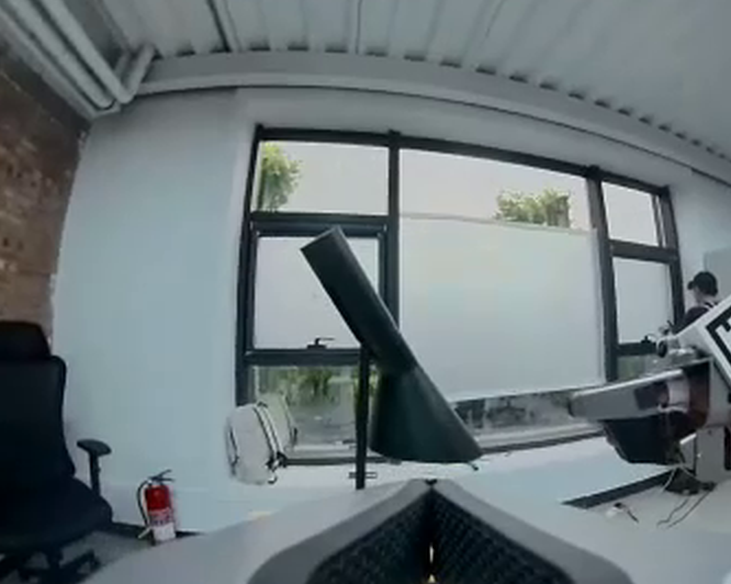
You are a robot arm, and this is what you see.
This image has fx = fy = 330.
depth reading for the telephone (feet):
Not in frame
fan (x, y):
Not found
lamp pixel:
(385, 369)
